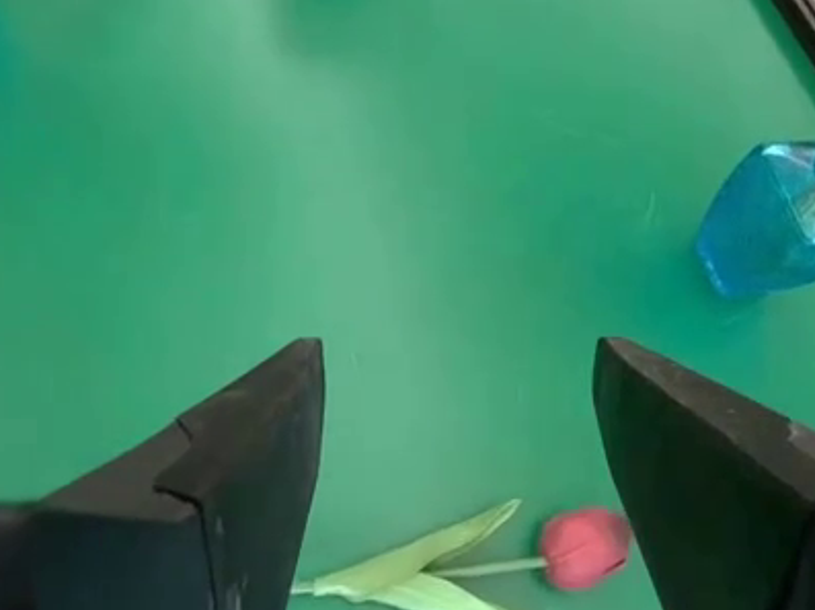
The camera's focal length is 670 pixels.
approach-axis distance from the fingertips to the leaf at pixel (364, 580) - 0.14 m
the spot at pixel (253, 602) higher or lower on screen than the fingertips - lower
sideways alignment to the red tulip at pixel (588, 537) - right: 0.08 m
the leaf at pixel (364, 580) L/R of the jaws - left
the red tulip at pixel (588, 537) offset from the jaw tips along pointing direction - 0.15 m
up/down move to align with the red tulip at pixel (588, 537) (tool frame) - down: 0.18 m
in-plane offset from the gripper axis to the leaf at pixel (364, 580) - left: 0.03 m; down: 0.20 m
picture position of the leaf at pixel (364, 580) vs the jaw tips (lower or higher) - lower
